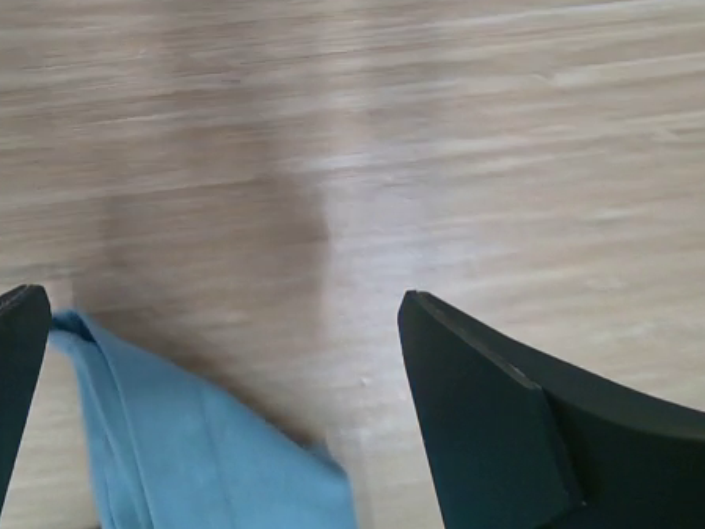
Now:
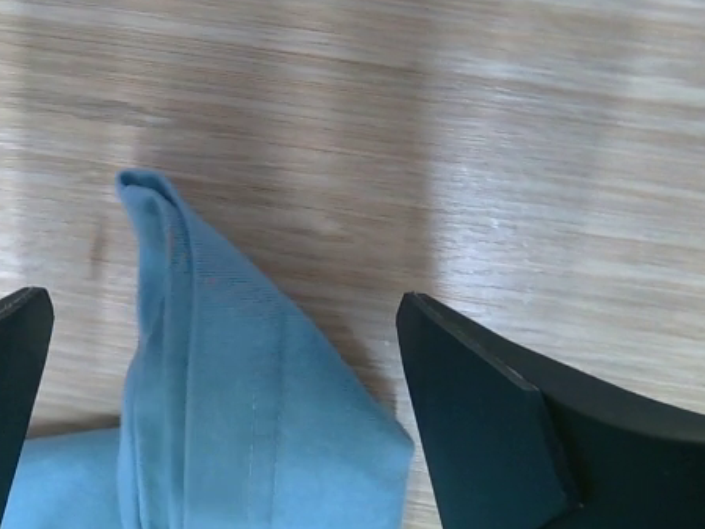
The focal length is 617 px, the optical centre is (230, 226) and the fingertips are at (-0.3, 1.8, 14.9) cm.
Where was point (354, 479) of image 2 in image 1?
[305, 517]
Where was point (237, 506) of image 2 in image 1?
out of view
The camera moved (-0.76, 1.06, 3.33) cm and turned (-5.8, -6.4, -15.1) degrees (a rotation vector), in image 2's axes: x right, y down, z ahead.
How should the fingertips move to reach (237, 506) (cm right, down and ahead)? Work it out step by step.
In image 1: out of view, so can't triangulate
Estimated depth ~ 15.9 cm
Right of the camera = (x - centre x) * depth / focal length = (237 - 230) * 15.9 / 617 = 0.2 cm
Down from the camera = (y - centre y) * depth / focal length = (506 - 226) * 15.9 / 617 = 7.2 cm
From the fingertips = (right, down, depth) - fingertips = (0.2, 7.2, 15.9) - (-0.3, 1.8, 14.9) = (0.5, 5.4, 1.0) cm
Between the fingers? no
